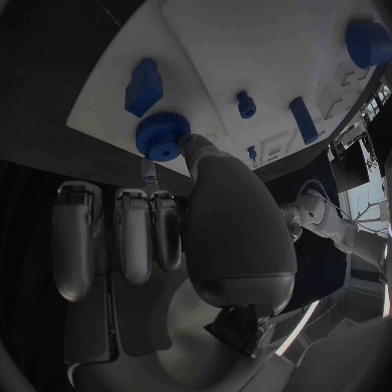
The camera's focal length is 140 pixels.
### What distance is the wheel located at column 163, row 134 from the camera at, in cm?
12.2 cm

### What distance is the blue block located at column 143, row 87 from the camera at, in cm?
6.4 cm

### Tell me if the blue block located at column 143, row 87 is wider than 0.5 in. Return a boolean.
true

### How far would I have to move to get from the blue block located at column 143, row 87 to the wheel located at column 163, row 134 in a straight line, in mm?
59 mm

